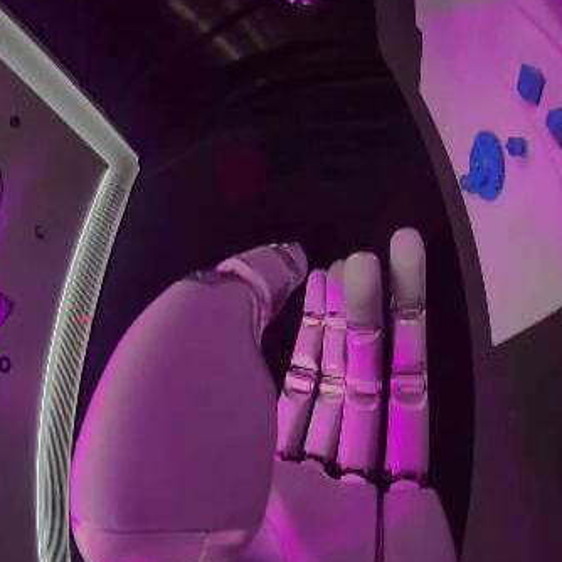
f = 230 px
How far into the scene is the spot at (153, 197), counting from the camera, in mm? 1236 millimeters
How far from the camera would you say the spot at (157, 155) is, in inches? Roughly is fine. 56 inches
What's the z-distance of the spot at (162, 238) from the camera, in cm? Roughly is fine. 106 centimeters
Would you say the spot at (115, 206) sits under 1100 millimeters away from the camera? no
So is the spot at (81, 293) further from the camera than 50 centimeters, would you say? yes
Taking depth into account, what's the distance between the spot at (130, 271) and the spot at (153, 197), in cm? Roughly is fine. 39 centimeters
